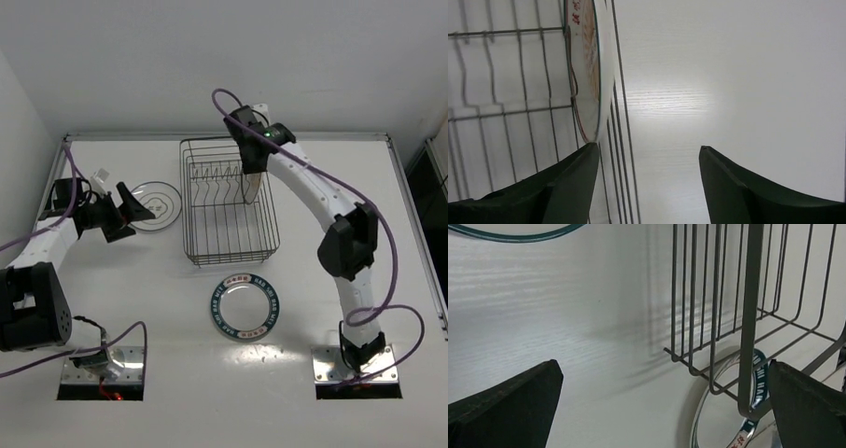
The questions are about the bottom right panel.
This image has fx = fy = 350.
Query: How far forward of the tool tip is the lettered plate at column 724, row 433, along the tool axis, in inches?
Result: 4.3 inches
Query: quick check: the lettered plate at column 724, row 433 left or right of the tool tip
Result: right
